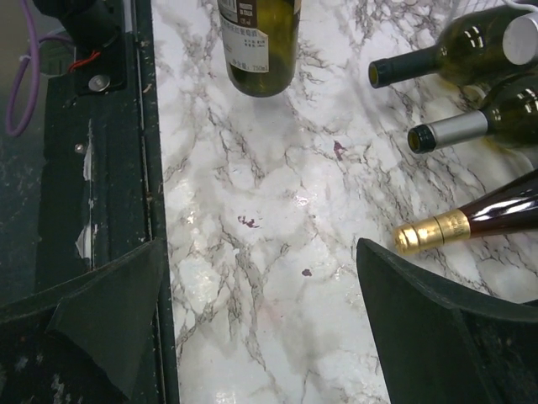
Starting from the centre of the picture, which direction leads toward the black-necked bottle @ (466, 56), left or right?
right
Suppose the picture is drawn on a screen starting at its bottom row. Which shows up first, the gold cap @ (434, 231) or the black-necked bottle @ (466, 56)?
the gold cap
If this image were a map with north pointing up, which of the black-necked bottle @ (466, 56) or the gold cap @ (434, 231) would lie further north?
the black-necked bottle
